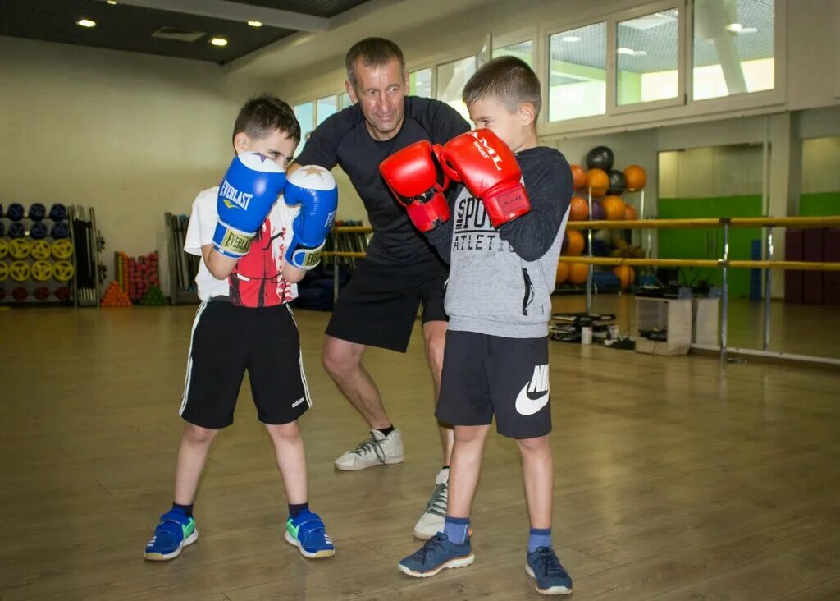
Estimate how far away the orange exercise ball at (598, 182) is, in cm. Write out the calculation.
Endpoints: (598, 168), (598, 196)
True span: about 29.5 cm
Apparent span = 196 - 168 = 28 px
Focal length: about 810 px
Distance = focal length * true span / apparent span = 810 * 29.5 / 28 = 853.4 cm
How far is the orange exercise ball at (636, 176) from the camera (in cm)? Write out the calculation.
Endpoints: (635, 164), (635, 192)
True span: about 30.8 cm
Apparent span = 192 - 164 = 28 px
Distance = focal length * true span / apparent span = 810 * 30.8 / 28 = 891.0 cm
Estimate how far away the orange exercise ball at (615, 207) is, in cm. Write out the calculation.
Endpoints: (614, 195), (614, 220)
True span: about 27.5 cm
Apparent span = 220 - 195 = 25 px
Distance = focal length * true span / apparent span = 810 * 27.5 / 25 = 891.0 cm
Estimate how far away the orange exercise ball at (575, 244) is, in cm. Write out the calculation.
Endpoints: (573, 229), (573, 256)
True span: about 29.1 cm
Apparent span = 256 - 229 = 27 px
Distance = focal length * true span / apparent span = 810 * 29.1 / 27 = 873.0 cm
